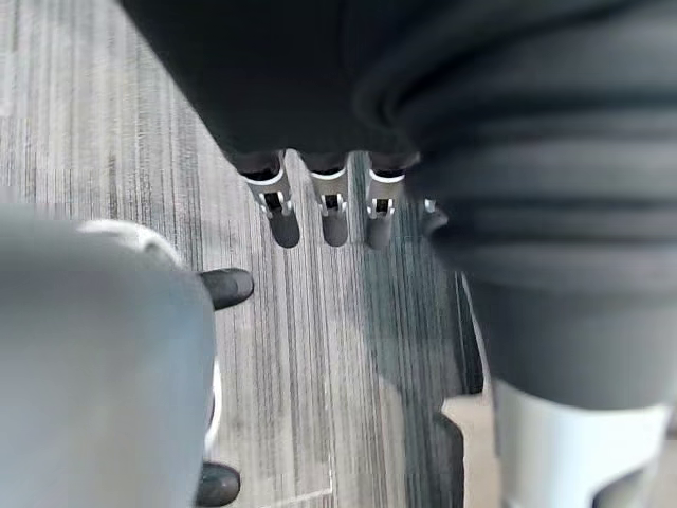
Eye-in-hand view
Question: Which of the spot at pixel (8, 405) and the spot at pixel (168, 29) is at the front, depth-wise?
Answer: The spot at pixel (168, 29).

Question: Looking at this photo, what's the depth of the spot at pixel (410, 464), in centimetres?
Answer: 59.3 cm.

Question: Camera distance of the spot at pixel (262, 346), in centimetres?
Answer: 53.3 cm.

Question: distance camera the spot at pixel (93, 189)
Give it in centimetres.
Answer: 46.4 cm.

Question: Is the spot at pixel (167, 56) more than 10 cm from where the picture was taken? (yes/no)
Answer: No.

